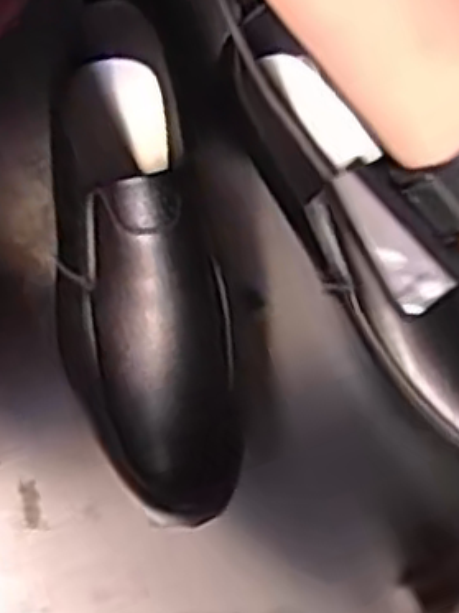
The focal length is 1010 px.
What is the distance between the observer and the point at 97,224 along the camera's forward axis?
53.0 cm

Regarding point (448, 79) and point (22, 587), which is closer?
point (448, 79)

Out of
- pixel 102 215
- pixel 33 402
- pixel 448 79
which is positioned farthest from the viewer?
pixel 33 402

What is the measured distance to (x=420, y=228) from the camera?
0.440 metres

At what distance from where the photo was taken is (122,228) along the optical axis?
52.0cm

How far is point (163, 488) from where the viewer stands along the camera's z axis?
0.534 metres

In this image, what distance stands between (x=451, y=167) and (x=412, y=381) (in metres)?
0.159

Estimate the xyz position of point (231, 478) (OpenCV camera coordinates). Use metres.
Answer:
(0.001, 0.092, 0.537)

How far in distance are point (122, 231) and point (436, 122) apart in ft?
0.583

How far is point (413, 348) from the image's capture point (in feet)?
1.807

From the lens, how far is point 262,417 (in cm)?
57.2

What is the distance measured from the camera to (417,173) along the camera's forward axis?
0.435 metres

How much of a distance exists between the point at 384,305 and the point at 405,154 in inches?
5.06

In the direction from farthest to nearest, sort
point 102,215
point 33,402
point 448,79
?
1. point 33,402
2. point 102,215
3. point 448,79

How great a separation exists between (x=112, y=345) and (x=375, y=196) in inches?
6.88

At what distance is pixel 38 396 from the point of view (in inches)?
22.98

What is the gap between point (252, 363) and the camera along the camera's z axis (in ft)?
1.911

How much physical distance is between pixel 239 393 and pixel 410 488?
0.116 m

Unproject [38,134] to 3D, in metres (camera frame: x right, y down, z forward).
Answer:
(-0.117, -0.105, 0.611)

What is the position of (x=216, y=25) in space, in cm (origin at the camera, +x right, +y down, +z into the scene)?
(-0.8, -17.0, 61.6)

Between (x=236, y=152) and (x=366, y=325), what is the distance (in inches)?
5.54

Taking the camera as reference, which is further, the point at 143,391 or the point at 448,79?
the point at 143,391
